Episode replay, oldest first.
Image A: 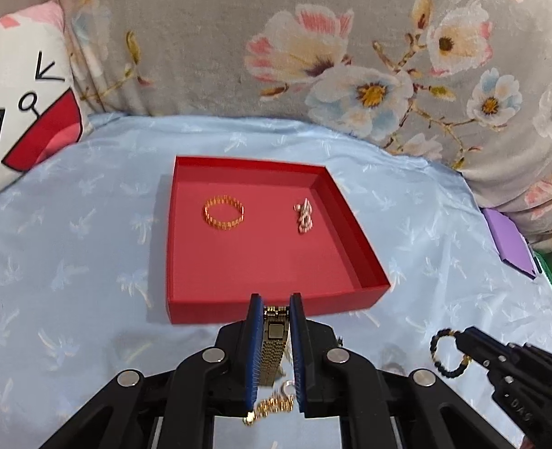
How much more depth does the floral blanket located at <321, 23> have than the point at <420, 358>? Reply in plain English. Close to 103 mm.
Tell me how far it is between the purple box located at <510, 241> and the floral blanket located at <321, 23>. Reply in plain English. Estimated: 705 mm.
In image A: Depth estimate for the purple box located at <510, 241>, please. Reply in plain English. Roughly 564 mm from the viewpoint.
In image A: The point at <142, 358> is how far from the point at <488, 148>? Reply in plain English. Close to 839 mm.
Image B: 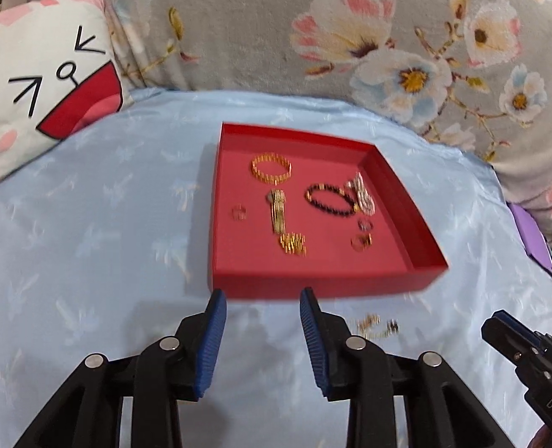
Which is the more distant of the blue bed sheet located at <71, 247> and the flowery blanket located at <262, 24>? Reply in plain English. Probably the flowery blanket.
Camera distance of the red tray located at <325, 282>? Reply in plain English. Somewhere near 209 mm.
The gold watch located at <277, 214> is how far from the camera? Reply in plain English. 299 mm.
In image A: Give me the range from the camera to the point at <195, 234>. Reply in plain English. The camera is 352 mm from the point at <195, 234>.
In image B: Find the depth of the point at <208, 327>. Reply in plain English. Looks like 87 mm.
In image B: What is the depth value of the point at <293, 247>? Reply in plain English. 274 mm or so.
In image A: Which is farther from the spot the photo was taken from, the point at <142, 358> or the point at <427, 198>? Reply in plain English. The point at <427, 198>, it's more distant.
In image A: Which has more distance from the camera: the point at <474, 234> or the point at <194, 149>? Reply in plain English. I'd go with the point at <474, 234>.
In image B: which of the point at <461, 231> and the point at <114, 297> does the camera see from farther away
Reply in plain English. Looks like the point at <461, 231>.
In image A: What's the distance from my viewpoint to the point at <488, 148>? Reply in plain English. It's 567 mm away.
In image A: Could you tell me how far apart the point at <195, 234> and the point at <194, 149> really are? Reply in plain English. I'd say 188 mm.
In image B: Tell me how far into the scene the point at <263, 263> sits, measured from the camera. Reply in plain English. Around 254 mm.
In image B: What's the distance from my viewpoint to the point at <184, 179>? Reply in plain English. About 316 mm.
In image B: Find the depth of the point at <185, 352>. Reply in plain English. Estimated at 72 mm.
